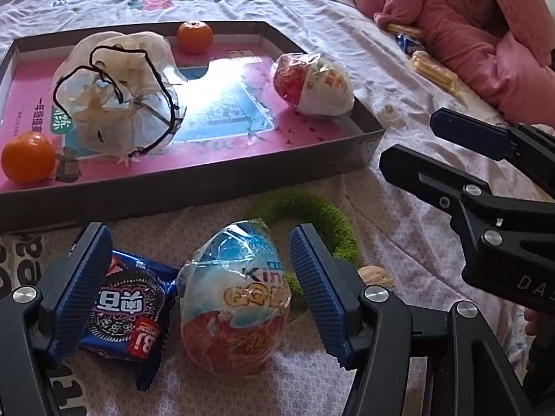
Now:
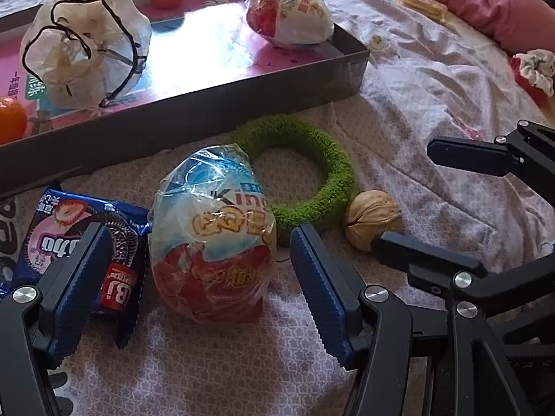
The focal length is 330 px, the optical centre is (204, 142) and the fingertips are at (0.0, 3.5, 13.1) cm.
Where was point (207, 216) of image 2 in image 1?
[238, 290]
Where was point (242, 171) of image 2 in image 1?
[268, 250]
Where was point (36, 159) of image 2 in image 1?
[67, 205]
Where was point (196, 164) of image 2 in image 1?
[227, 238]
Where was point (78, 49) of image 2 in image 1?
[110, 93]
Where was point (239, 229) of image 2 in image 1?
[263, 303]
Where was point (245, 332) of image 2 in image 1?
[250, 383]
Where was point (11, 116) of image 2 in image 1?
[42, 155]
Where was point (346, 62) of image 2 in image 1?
[362, 140]
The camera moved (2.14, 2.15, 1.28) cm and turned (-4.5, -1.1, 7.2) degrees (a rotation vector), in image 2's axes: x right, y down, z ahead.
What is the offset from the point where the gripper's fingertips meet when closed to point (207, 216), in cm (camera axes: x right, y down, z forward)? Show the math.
Same point in image 1: (238, 290)
Lens distortion: too large to triangulate
Depth by eye ≈ 11.4 cm
Right of the camera = (x - centre x) * depth / focal length = (207 - 204) * 11.4 / 330 = 0.1 cm
Down from the camera = (y - centre y) * depth / focal length = (216 - 142) * 11.4 / 330 = 2.6 cm
Offset = (right, down, depth) - fingertips = (0.1, 2.6, 11.4) - (0.0, 3.5, 13.1) = (0.1, -0.9, -1.7) cm
Between the fingers? maybe
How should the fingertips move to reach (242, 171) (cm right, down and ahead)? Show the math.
Same point in image 1: (268, 250)
Lens distortion: too large to triangulate
Depth by eye ≈ 13.1 cm
Right of the camera = (x - centre x) * depth / focal length = (242 - 204) * 13.1 / 330 = 1.5 cm
Down from the camera = (y - centre y) * depth / focal length = (171 - 142) * 13.1 / 330 = 1.2 cm
Offset = (right, down, depth) - fingertips = (1.5, 1.2, 13.1) - (0.0, 3.5, 13.1) = (1.5, -2.3, 0.0) cm
Between the fingers? no
